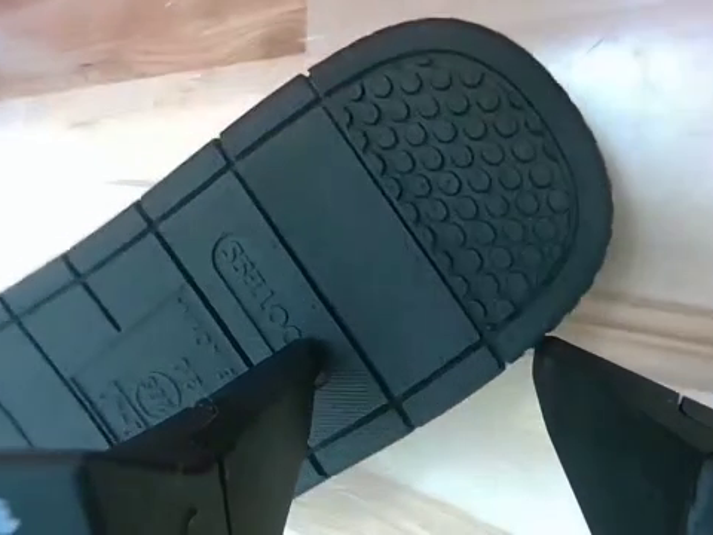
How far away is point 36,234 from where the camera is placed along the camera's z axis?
0.284 m

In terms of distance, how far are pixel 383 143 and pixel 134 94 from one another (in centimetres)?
16.1

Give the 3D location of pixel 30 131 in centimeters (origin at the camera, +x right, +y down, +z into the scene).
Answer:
(-18.0, -7.5, 27.4)

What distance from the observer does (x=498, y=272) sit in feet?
0.332

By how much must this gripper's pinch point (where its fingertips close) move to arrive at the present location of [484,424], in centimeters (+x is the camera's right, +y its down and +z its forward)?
(2.1, 2.6, 2.8)

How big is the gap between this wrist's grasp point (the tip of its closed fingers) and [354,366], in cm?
1.7

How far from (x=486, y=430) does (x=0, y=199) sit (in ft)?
1.049

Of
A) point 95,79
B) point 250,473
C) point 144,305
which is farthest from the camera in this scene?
point 95,79

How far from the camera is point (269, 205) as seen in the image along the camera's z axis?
0.358ft

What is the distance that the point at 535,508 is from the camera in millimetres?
130

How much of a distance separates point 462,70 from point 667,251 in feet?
0.205

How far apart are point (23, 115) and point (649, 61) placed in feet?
1.013

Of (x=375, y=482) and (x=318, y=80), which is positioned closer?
(x=318, y=80)

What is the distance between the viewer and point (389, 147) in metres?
0.103

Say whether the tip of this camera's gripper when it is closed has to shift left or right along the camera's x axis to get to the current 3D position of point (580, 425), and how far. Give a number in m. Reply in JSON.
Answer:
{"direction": "right", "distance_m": 0.024}

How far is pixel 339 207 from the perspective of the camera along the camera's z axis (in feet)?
0.348

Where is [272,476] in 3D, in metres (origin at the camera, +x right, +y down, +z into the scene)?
(-0.013, 0.033, 0.077)

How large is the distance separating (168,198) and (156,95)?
11.6 cm

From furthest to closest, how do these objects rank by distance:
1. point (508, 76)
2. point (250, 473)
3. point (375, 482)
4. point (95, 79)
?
point (95, 79) > point (375, 482) > point (508, 76) > point (250, 473)

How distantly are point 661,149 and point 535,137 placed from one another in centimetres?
3.3

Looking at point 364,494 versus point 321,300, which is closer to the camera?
point 321,300

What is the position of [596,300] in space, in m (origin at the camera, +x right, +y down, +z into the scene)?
(0.060, 0.008, 0.116)

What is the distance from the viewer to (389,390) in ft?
0.351

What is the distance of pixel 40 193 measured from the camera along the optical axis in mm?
275

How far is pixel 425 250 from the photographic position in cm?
10.4

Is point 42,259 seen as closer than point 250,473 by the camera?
No

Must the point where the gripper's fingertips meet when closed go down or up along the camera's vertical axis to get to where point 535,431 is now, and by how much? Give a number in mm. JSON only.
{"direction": "down", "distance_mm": 26}
